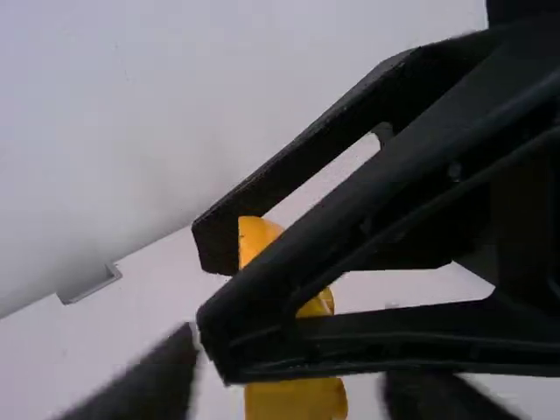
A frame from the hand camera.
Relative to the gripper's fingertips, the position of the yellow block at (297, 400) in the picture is lower.
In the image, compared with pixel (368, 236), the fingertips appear lower.
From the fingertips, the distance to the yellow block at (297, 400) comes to 19mm.
